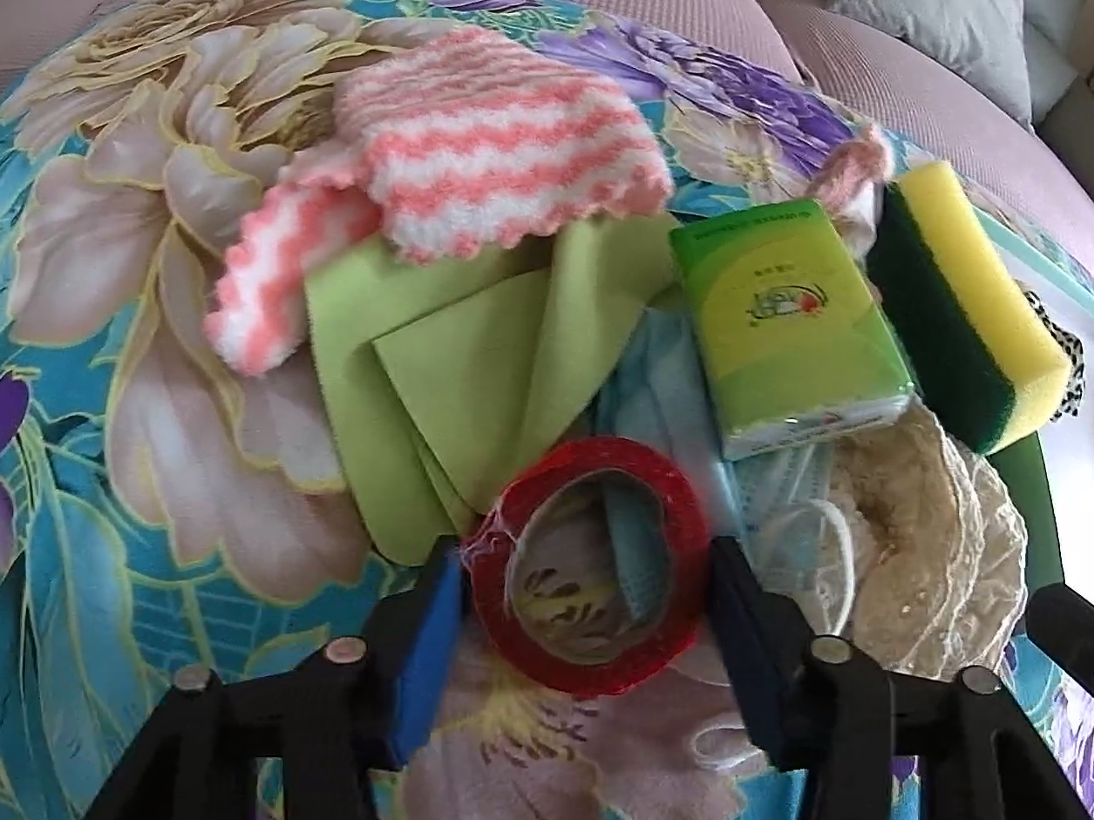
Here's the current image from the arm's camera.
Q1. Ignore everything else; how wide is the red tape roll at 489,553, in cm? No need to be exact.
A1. 6 centimetres

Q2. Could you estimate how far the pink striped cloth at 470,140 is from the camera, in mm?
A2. 128 millimetres

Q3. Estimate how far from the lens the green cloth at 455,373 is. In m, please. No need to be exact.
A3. 0.13 metres

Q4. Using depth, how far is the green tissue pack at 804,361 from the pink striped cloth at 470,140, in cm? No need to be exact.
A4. 10 centimetres

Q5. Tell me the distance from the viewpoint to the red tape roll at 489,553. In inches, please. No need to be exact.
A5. 4 inches

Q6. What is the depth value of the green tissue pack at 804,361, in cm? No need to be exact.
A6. 11 centimetres

